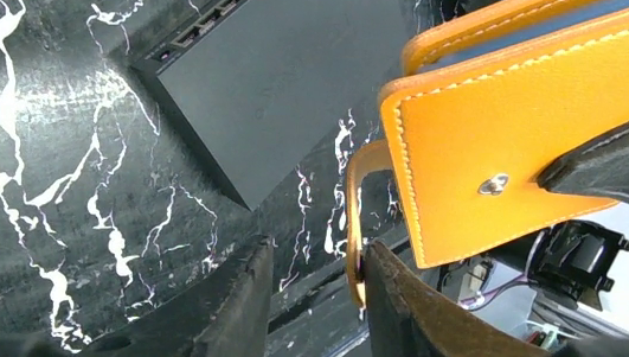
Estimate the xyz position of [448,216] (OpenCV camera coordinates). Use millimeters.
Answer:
(39, 11, 147)

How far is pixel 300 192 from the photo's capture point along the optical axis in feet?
1.17

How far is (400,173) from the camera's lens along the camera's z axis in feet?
0.41

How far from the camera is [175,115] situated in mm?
250

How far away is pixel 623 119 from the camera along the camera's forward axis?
0.13m

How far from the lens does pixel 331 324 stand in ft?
1.46

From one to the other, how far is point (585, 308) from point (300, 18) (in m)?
0.43

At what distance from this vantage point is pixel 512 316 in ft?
2.38

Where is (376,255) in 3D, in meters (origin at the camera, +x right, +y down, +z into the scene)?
(0.015, 0.019, 0.124)

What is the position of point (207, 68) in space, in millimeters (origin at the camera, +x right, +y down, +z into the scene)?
(-50, -52, 243)

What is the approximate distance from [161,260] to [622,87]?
0.25m

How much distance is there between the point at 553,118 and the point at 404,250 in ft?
1.28

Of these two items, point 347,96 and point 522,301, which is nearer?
point 347,96

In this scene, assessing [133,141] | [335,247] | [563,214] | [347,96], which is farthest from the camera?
[335,247]

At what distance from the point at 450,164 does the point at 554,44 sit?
0.123ft

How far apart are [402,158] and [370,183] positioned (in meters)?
0.30

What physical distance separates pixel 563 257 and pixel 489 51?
1.597ft

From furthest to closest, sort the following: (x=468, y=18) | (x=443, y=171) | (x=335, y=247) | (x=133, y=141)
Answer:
(x=335, y=247) > (x=133, y=141) > (x=443, y=171) > (x=468, y=18)

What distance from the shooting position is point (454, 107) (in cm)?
10.6

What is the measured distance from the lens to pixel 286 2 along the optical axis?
26.3cm

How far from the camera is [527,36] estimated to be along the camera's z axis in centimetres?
10.2

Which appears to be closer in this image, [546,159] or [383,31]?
[546,159]
